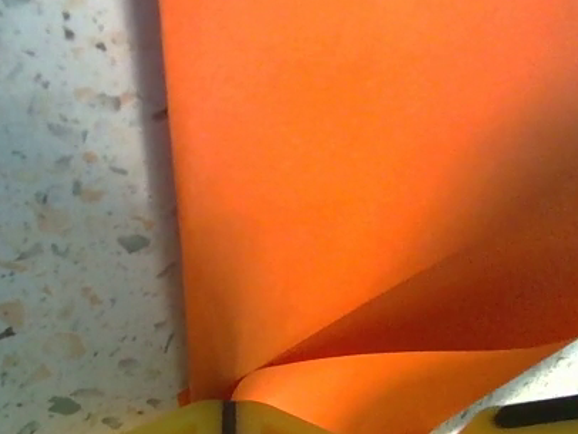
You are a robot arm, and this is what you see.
Question: Who is nearer to the camera, pixel (464,154) or pixel (30,180)? Tell me briefly.
Answer: That's pixel (30,180).

Question: Please tell me the depth of pixel (79,325) as seen from the camera. No need to be exact. Tell me briefly.
Answer: Looks like 7 cm.

Question: Tell me how far into the scene pixel (104,118) sits, measured from the camera. No need to be exact. Tell me briefly.
Answer: Roughly 6 cm from the viewpoint.

Question: distance from camera to pixel (207,103)? No need to be exact. Tell me briefly.
Answer: 7 cm from the camera.

Question: Work out how far pixel (154,57) is from the camera's viewpoint. No need to be exact. Tell me briefly.
Answer: I'd estimate 6 cm.

